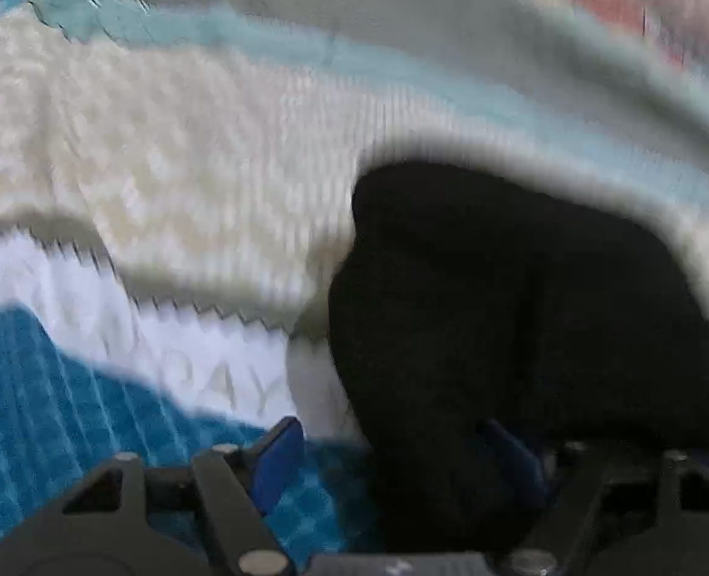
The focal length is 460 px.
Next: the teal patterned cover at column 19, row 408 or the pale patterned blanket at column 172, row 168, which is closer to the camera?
teal patterned cover
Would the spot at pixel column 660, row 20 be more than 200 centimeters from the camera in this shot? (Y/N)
N
